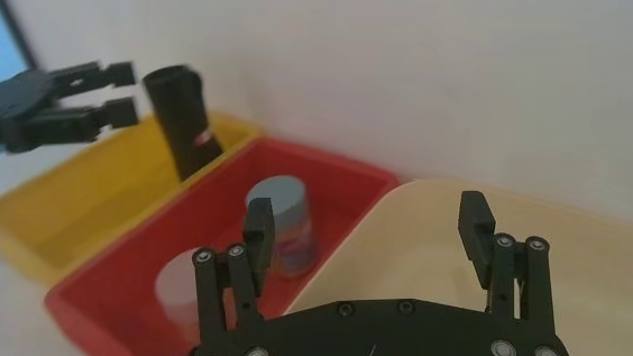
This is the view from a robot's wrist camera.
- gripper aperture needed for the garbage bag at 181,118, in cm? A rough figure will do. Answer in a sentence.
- Side to side, the width of the garbage bag at 181,118 is about 5 cm.
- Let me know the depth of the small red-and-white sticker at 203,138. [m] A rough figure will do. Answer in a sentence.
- The distance from the camera to the small red-and-white sticker at 203,138 is 0.45 m.
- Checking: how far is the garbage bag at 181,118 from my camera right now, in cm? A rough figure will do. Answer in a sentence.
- The depth of the garbage bag at 181,118 is 42 cm.
